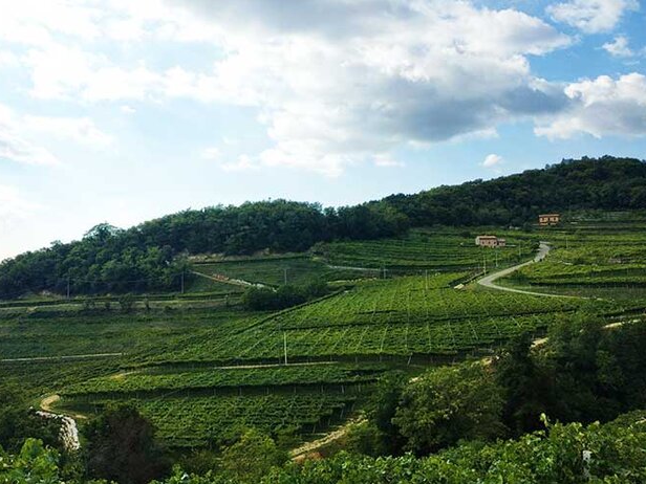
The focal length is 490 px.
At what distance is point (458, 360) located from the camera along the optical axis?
125 ft

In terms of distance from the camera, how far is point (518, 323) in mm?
43416

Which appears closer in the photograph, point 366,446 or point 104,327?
point 366,446

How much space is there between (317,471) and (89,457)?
17.7m

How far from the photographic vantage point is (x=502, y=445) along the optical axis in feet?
37.8

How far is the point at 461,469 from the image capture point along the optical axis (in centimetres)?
837

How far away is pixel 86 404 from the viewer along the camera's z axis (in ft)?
129

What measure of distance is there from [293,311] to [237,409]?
96.3 feet

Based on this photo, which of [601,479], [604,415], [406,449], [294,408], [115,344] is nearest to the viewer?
[601,479]

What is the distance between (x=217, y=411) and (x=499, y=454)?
2691cm

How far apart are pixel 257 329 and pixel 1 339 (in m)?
34.5

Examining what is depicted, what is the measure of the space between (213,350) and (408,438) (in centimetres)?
3138

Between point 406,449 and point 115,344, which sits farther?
point 115,344

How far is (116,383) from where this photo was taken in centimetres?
4181

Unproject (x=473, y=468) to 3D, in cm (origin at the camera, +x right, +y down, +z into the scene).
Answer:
(286, 433, 953)

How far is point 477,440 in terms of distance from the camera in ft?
60.1

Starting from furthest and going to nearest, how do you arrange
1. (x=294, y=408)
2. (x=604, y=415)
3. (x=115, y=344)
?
(x=115, y=344) > (x=294, y=408) > (x=604, y=415)

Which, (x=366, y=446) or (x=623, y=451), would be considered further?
(x=366, y=446)

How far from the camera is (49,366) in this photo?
52.2 m

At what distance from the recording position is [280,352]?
45229mm

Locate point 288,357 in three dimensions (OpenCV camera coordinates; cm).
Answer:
(-304, 1026, 4340)

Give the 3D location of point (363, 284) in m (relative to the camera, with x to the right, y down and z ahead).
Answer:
(5.94, 6.36, 73.63)

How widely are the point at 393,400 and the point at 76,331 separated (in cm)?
5568
